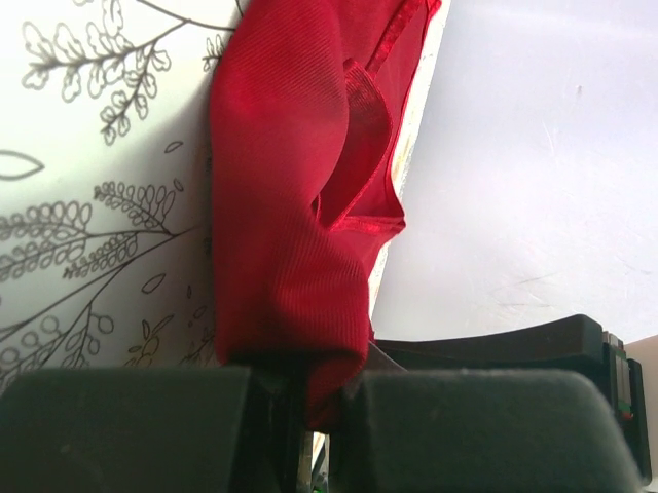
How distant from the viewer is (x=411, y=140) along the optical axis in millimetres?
428

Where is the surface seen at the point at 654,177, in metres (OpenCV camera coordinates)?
(0.369, -0.081, 0.441)

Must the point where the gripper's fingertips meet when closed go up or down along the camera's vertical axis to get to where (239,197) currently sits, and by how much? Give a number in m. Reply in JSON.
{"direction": "up", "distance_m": 0.029}

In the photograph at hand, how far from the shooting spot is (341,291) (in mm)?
81

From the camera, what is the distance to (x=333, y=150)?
10.0 centimetres

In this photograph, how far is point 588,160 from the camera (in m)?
0.46

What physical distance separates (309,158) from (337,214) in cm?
6.1

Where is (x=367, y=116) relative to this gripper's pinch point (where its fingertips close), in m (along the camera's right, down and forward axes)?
(0.018, -0.066, -0.005)

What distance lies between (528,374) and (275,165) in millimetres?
61

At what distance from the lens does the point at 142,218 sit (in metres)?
0.07

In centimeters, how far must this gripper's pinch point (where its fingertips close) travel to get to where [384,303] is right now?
54.4

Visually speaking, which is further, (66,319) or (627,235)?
(627,235)

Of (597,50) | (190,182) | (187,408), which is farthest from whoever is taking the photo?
(597,50)

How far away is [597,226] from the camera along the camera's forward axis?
19.23 inches

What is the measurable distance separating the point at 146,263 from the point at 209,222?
0.02 metres

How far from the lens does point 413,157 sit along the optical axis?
529 mm

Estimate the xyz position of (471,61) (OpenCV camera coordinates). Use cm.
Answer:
(17.0, -21.3, 45.1)

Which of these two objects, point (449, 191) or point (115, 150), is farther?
point (449, 191)

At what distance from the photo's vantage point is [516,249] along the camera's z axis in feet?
1.78

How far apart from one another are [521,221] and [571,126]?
12.7cm

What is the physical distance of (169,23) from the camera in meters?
0.06

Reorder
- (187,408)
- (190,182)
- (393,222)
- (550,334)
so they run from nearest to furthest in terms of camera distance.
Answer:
(187,408) < (190,182) < (550,334) < (393,222)

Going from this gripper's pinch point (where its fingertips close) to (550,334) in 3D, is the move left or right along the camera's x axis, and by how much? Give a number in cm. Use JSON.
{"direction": "right", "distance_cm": 10.4}

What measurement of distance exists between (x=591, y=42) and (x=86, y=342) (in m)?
0.51

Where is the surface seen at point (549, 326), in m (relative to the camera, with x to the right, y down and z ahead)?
(0.105, 0.035, 0.183)

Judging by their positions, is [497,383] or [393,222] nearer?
[497,383]

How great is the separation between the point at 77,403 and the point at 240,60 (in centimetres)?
6.9
